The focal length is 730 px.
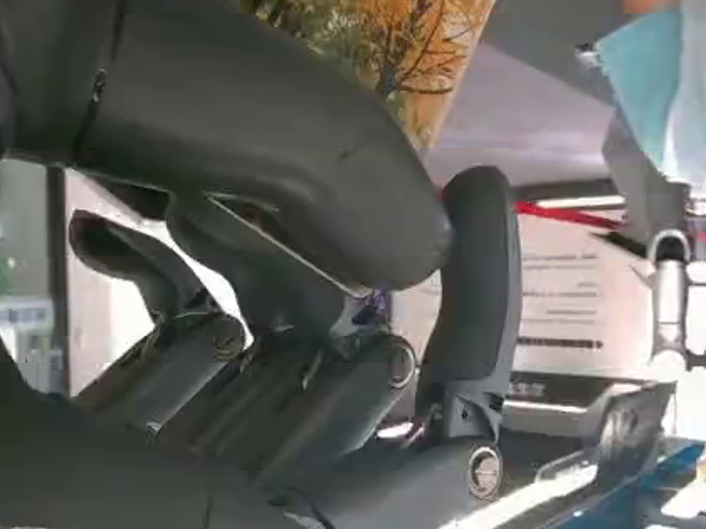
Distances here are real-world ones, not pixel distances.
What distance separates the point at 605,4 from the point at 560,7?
18.1cm

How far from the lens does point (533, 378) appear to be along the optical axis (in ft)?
25.231

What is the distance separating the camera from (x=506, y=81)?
13.004 ft

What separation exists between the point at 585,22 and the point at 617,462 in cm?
314.2

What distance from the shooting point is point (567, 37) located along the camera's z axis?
3.276 metres

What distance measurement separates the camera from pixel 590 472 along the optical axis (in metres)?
4.633

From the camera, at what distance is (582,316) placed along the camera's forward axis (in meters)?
7.393

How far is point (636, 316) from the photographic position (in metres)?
7.062

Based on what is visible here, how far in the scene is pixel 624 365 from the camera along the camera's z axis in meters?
7.116

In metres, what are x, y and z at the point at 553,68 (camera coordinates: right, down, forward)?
(1.043, -1.013, 3.724)

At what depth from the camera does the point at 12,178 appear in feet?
13.131

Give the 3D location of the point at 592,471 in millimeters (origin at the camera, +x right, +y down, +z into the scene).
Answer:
(1593, 1375, 4601)

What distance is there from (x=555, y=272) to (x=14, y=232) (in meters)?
5.316

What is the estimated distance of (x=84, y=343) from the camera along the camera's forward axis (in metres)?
3.613

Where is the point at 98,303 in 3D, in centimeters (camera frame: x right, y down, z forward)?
(-116.7, 18.8, 354.3)
